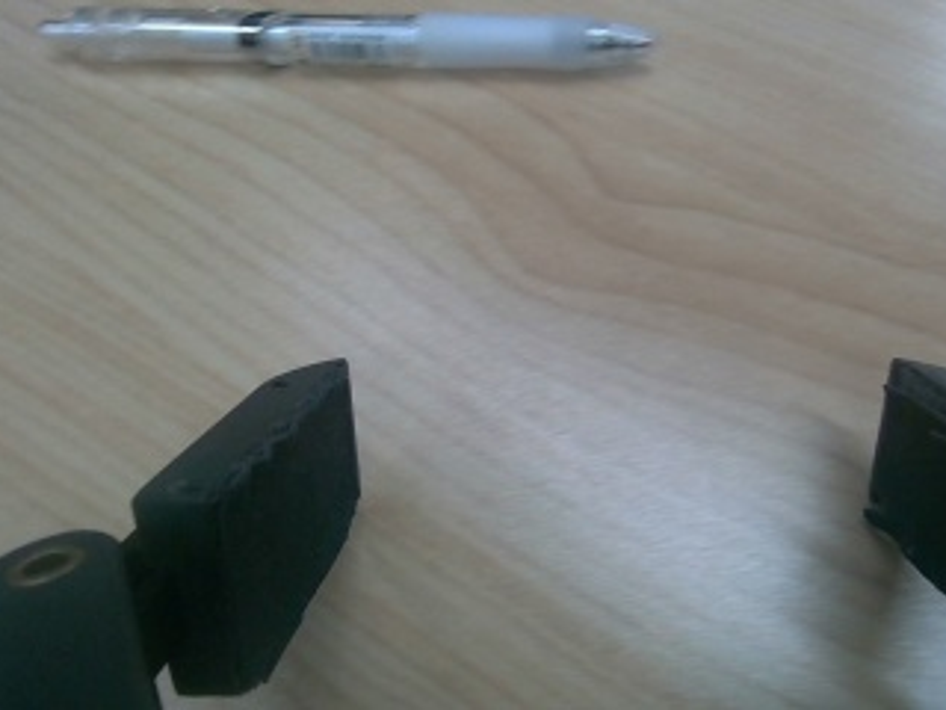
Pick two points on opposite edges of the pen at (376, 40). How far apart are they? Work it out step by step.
True span ≈ 14.9 cm
Endpoints: (39, 34), (651, 45)
Span in pixels = √((651 - 39)² + (45 - 34)²) = 612 px
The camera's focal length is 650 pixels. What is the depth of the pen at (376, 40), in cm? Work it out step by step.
Distance = focal length · true span / span in pixels = 650 · 14.9 / 612 = 15.8 cm
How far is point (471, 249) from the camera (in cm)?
12.8
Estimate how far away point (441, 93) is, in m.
0.149
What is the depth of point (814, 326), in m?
0.117
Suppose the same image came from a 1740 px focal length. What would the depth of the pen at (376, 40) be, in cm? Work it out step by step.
Distance = focal length · true span / span in pixels = 1740 · 14.9 / 612 = 42.4 cm
